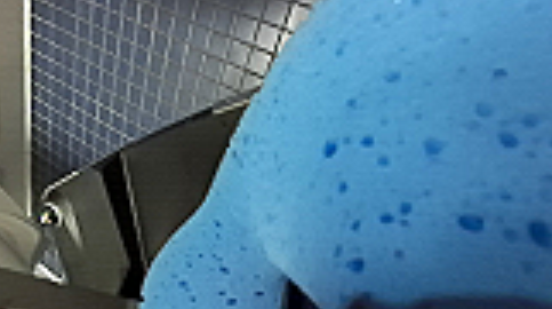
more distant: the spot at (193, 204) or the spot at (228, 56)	The spot at (228, 56).
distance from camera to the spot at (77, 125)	92.3 centimeters.
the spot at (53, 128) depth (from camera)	97.8 centimeters.
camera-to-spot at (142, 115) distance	80.3 centimeters.
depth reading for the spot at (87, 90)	86.2 centimeters.
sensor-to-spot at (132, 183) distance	53.2 centimeters.
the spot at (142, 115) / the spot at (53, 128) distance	42.4 centimeters.
